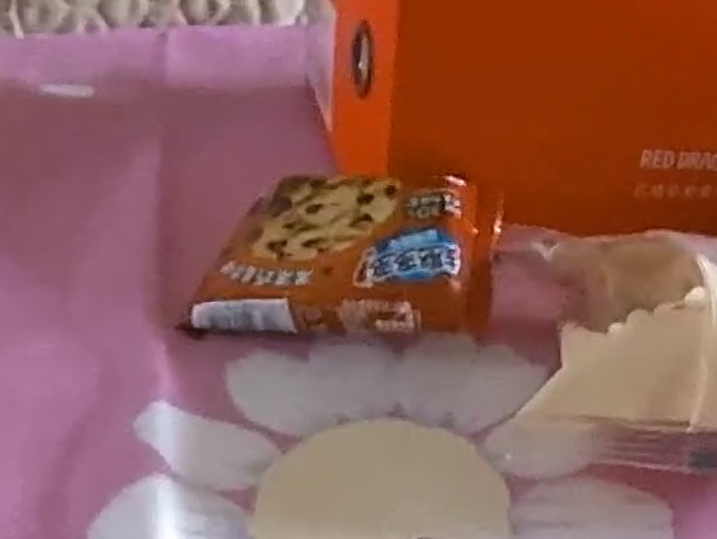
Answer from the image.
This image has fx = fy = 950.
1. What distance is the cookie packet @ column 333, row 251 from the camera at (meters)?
Around 0.261 m.
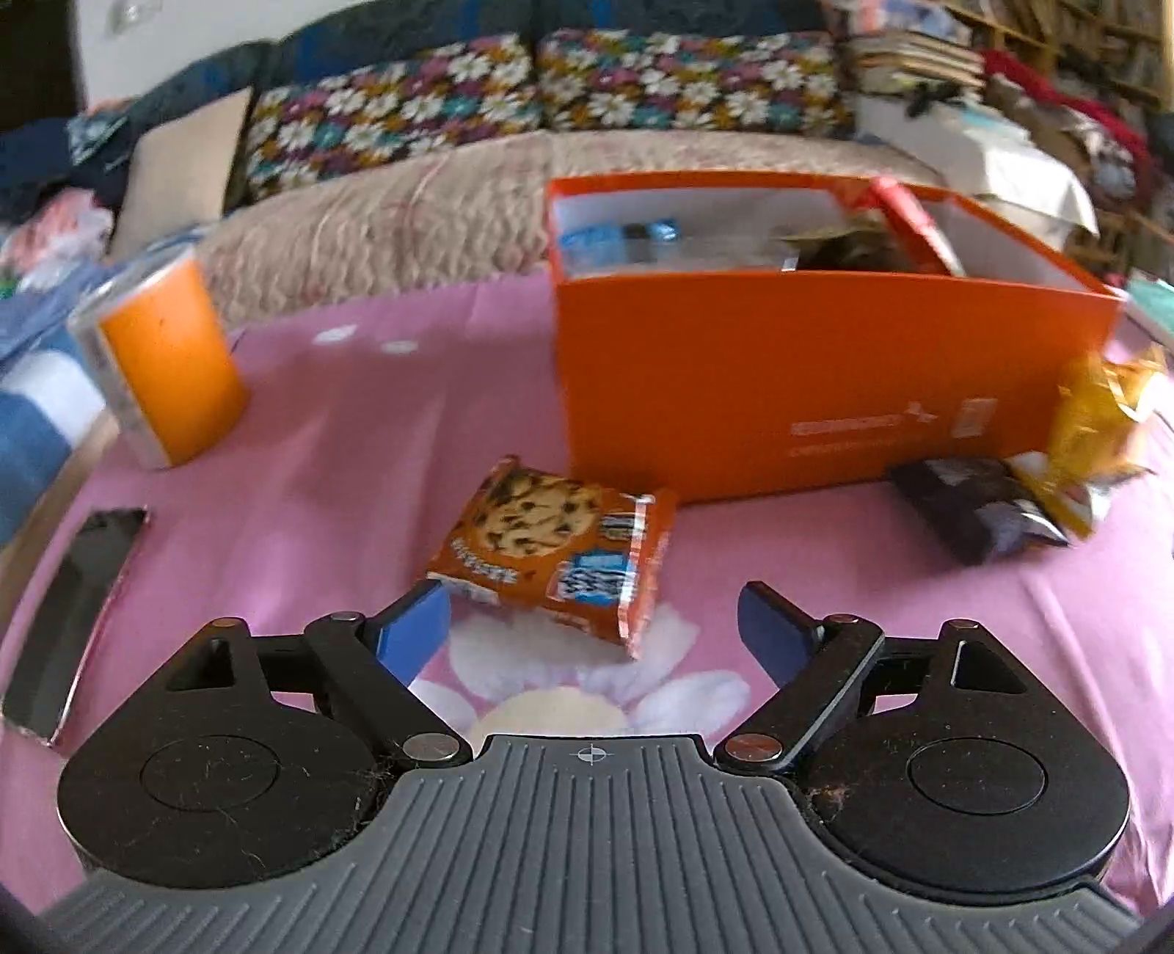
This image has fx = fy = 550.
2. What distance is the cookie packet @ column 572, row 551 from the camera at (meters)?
Around 0.186 m.
